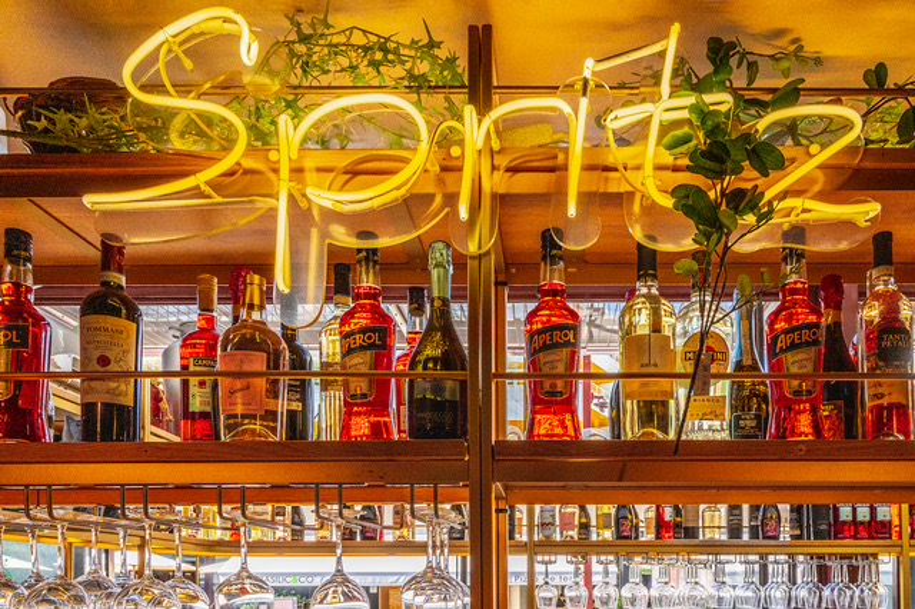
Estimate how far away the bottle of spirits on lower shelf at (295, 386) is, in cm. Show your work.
Opposite edges: (296, 329), (300, 440)
Physical span ≈ 20.6 cm
Span in the image = sqrt((300 - 296)^2 + (440 - 329)^2) = 111 px
Focal length ≈ 920 px
Distance = focal length * physical span / span in the image = 920 * 20.6 / 111 = 170.7 cm
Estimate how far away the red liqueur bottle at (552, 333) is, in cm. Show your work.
Opposite edges: (550, 228), (552, 440)
Physical span ≈ 35.9 cm
Span in the image = sqrt((552 - 550)^2 + (440 - 228)^2) = 212 px
Distance = focal length * physical span / span in the image = 920 * 35.9 / 212 = 155.8 cm
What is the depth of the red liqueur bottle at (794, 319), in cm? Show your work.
Opposite edges: (796, 225), (794, 440)
Physical span ≈ 36.3 cm
Span in the image = sqrt((796 - 794)^2 + (440 - 225)^2) = 215 px
Distance = focal length * physical span / span in the image = 920 * 36.3 / 215 = 155.3 cm
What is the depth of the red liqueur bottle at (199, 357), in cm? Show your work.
Opposite edges: (198, 276), (201, 440)
Physical span ≈ 29.8 cm
Span in the image = sqrt((201 - 198)^2 + (440 - 276)^2) = 164 px
Distance = focal length * physical span / span in the image = 920 * 29.8 / 164 = 167.2 cm
